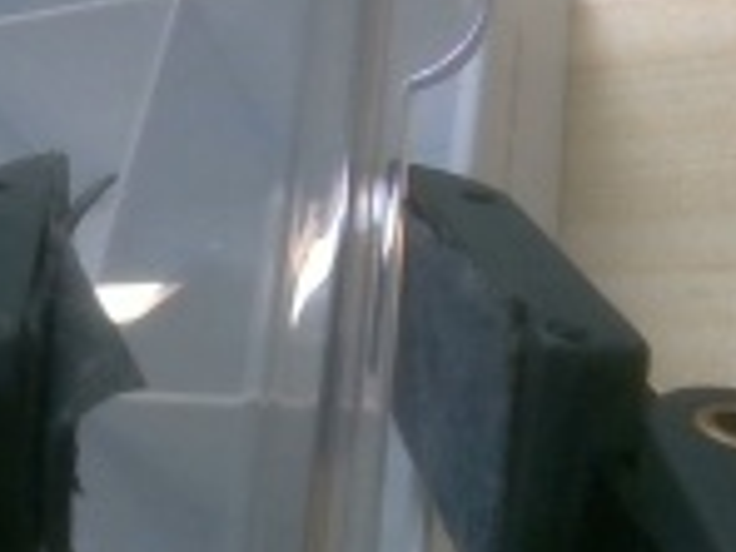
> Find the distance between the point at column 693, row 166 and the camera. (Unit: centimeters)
21.3 centimeters.
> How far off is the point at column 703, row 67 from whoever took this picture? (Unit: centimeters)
22.3 centimeters.
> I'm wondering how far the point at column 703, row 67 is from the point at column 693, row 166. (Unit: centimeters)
2.3 centimeters.
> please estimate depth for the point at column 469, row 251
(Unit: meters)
0.089 meters.
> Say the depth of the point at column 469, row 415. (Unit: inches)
3.4 inches.
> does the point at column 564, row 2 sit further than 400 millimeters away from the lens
No.
